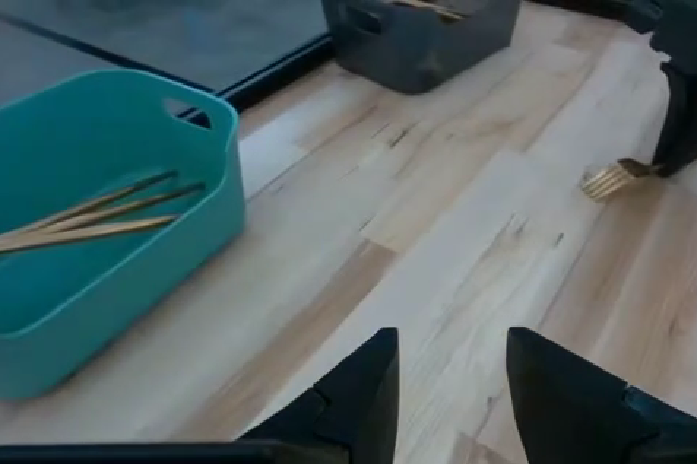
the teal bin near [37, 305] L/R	Left.
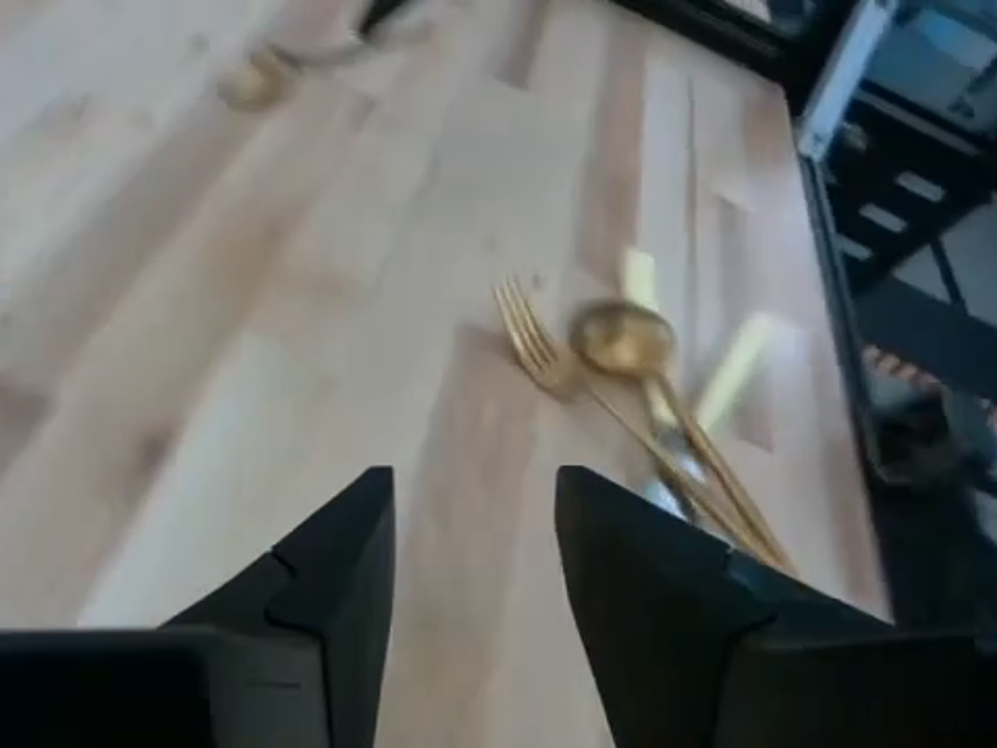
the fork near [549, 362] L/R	Right.
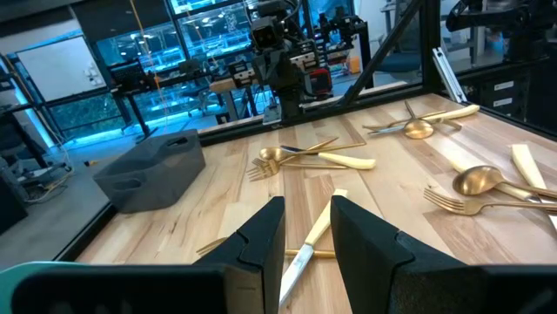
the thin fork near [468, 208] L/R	Right.
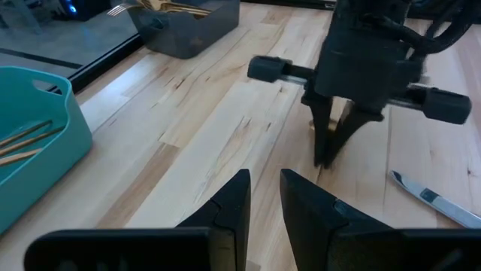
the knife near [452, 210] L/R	Right.
